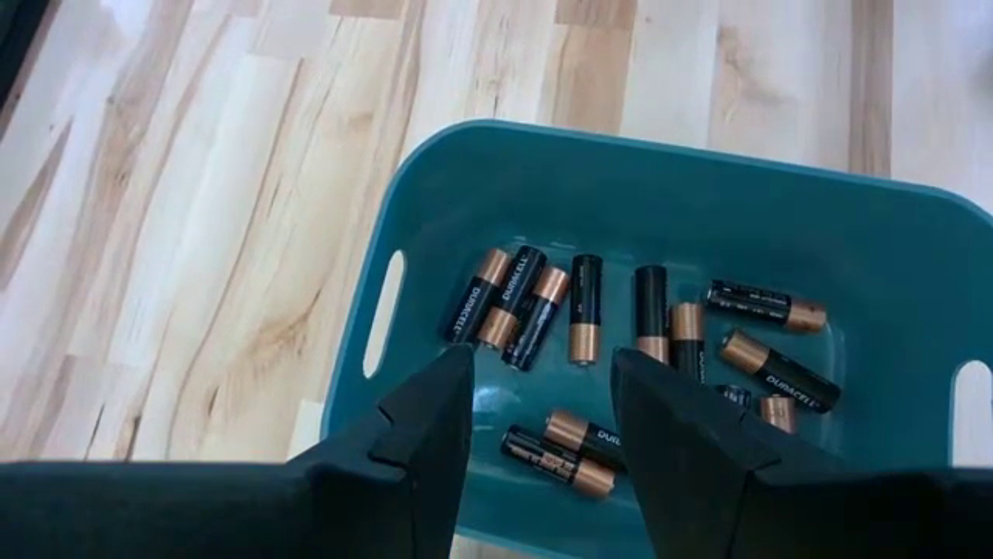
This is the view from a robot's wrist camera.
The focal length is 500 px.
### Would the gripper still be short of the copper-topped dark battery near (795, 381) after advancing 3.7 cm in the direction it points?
yes

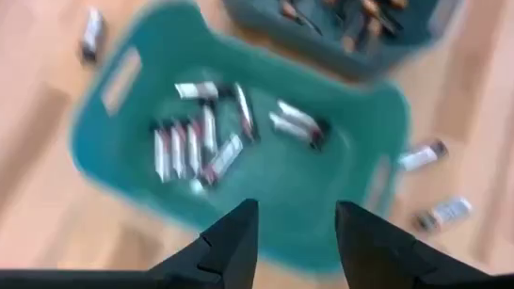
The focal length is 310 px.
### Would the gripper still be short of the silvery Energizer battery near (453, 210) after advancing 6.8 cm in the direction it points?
yes

